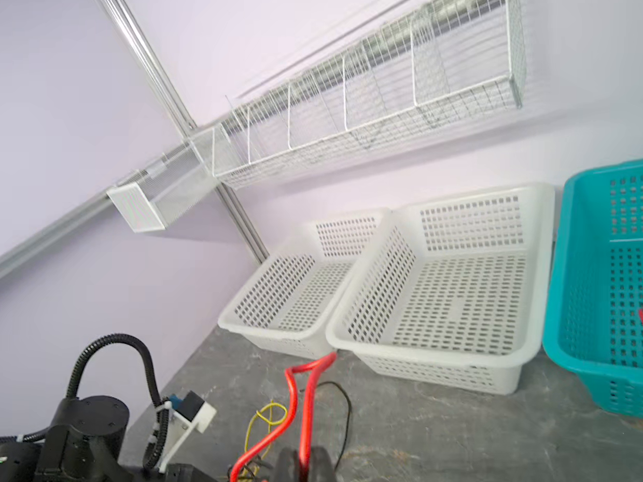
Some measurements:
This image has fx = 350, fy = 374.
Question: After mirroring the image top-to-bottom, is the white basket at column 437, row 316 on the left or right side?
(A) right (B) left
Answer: A

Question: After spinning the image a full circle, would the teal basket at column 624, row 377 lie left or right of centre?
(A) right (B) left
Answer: A

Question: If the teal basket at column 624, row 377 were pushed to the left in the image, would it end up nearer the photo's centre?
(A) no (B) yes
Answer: B

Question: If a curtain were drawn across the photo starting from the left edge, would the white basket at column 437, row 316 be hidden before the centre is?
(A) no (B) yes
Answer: A

